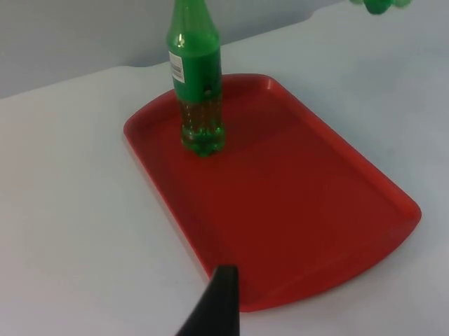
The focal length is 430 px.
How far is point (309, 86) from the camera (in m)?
0.709
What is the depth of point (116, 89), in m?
0.711
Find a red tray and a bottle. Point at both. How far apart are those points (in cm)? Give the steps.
Red tray: at (287, 206), depth ≈ 52.7 cm
Bottle: at (192, 36), depth ≈ 46.4 cm
Offset across the image ≈ 21.8 cm
Depth offset = 52.7 − 46.4 = 6.3 cm
Total distance = √(offset across the image² + depth offset²) = √(21.8² + 6.3²) = 22.7 cm
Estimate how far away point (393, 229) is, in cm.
50.1
